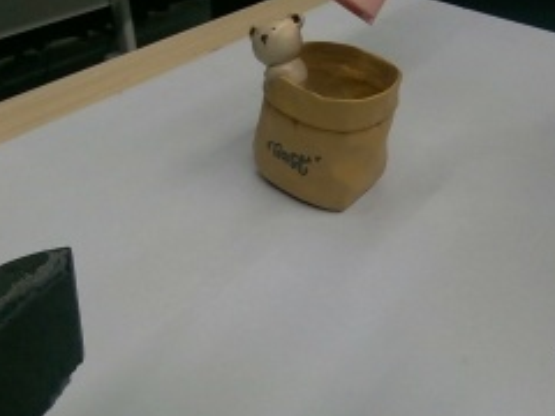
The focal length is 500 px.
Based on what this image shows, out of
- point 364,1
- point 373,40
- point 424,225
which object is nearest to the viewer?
point 364,1

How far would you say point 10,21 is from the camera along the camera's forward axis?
157.4 centimetres

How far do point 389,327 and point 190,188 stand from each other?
0.513ft

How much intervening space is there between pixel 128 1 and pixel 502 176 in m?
1.785

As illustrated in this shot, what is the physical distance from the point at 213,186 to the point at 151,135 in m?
0.078

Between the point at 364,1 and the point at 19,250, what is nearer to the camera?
the point at 364,1

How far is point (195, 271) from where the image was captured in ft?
0.899

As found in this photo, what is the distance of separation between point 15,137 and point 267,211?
20.0 cm

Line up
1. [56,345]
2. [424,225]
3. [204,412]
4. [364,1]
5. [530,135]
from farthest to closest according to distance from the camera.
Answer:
[530,135] → [424,225] → [364,1] → [204,412] → [56,345]

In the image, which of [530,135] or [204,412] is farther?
[530,135]

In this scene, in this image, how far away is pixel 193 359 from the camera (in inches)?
9.14

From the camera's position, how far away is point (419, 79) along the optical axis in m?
0.458

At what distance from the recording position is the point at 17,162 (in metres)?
0.346

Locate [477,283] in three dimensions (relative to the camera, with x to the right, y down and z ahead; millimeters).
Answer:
(110, 41, 273)

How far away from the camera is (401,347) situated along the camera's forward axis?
240 mm

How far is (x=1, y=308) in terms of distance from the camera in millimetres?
67

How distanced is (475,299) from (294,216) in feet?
0.374

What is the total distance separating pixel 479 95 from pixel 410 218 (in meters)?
0.188

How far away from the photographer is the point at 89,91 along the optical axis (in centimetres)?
46.9

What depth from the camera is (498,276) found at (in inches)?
10.93

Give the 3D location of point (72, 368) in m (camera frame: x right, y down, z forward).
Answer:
(-0.034, 0.027, 0.081)

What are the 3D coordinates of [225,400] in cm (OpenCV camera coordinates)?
(-2.3, 8.5, 21.6)

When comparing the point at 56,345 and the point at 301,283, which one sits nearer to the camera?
the point at 56,345
